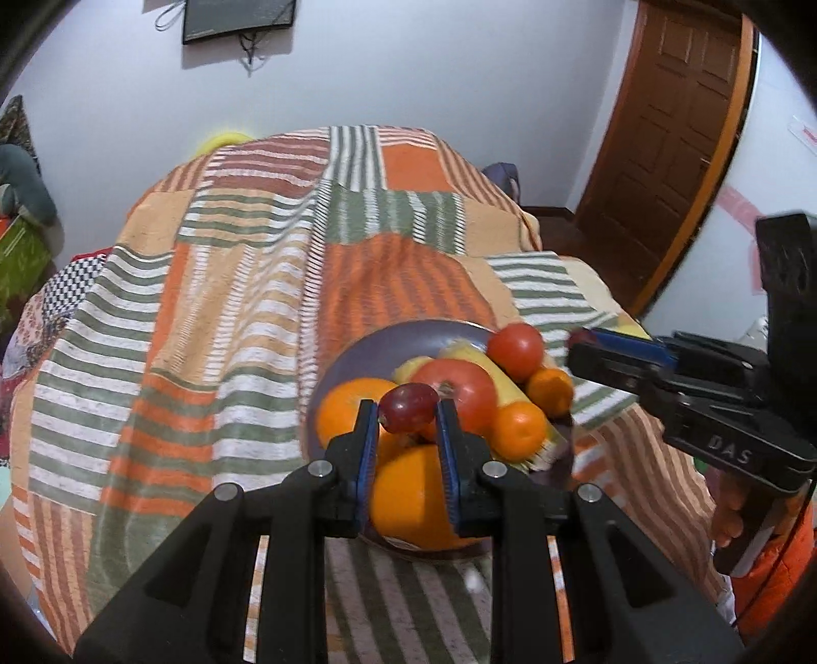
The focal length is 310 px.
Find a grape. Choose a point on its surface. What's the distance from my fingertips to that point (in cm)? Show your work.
Where the fingertips would meet: at (409, 411), depth ≈ 13.1 cm
Grape: at (409, 407), depth ≈ 11.7 cm
Ahead = object depth − fingertip depth = 11.7 − 13.1 = -1.4 cm
Right of the fingertips ≈ 0.0 cm
Down from the fingertips ≈ -0.5 cm
Total distance = √(ahead² + right² + down²) = √((-1.4)² + 0.0² + (-0.5)²) = 1.5 cm
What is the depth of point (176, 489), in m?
0.149
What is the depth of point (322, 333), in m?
0.257
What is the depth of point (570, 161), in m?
1.688
